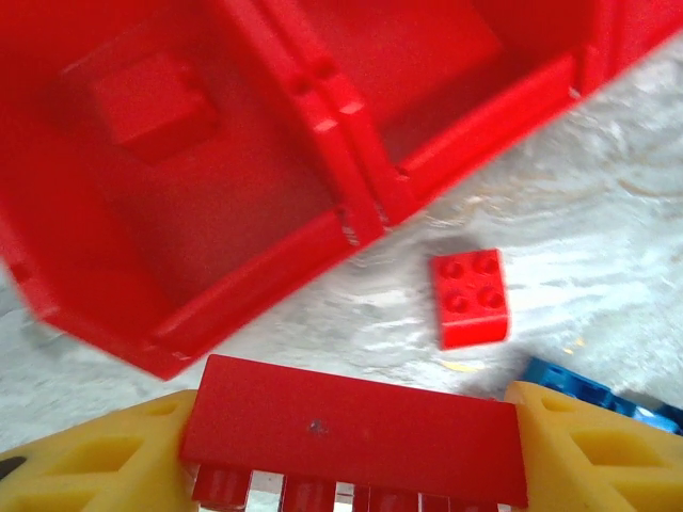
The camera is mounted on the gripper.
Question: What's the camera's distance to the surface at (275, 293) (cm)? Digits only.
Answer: 18.2

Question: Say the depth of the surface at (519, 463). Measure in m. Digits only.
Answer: 0.073

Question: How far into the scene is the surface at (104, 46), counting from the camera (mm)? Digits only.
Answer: 218

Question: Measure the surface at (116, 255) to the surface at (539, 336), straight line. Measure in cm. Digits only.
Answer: 21.1

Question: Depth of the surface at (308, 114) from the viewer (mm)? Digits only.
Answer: 140

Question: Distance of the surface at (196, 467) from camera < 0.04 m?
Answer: No.

